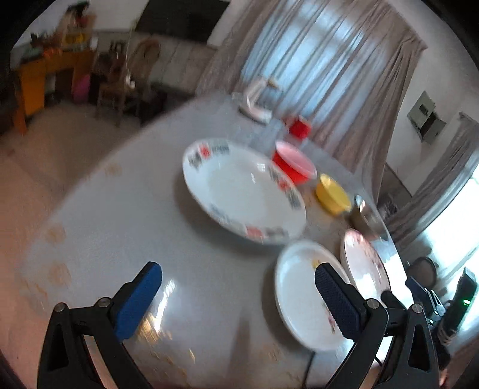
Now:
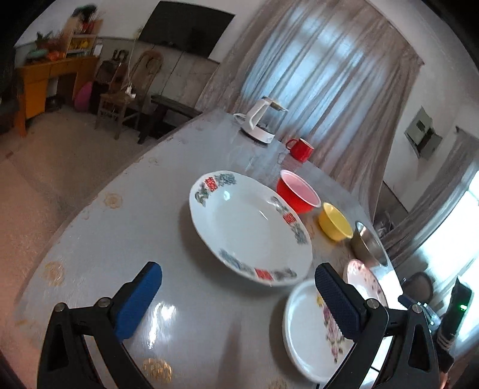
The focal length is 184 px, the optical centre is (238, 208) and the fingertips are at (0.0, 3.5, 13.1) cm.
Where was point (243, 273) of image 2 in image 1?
[233, 229]
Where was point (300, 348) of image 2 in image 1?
[294, 315]
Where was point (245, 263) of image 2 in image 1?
[235, 219]
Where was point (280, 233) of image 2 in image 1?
[275, 198]
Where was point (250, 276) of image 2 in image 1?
[240, 232]
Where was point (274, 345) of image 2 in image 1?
[266, 308]
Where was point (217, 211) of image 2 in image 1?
[210, 175]
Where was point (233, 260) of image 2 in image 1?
[222, 214]
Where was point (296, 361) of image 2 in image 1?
[291, 329]
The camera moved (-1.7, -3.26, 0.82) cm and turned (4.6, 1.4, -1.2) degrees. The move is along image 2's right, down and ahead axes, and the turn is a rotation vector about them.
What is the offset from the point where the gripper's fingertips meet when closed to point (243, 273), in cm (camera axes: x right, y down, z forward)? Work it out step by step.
Same point in image 1: (233, 229)
Lens distortion: too large to triangulate
Depth ≈ 17.7 cm
Right of the camera ≈ 0.5 cm
Down from the camera ≈ 6.6 cm
From the fingertips = (right, down, depth) − fingertips = (0.5, 6.6, 17.7) − (0.0, 3.5, 13.1) = (0.5, 3.1, 4.6) cm
If I closed now, would that point be between the fingertips? no
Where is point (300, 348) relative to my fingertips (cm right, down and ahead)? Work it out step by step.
Same point in image 1: (294, 315)
Lens distortion: too large to triangulate
Depth ≈ 17.0 cm
Right of the camera ≈ 7.7 cm
Down from the camera ≈ 17.5 cm
From the fingertips = (right, down, depth) − fingertips = (7.7, 17.5, 17.0) − (0.0, 3.5, 13.1) = (7.7, 14.0, 3.9) cm
If I closed now, would that point be between the fingertips? no
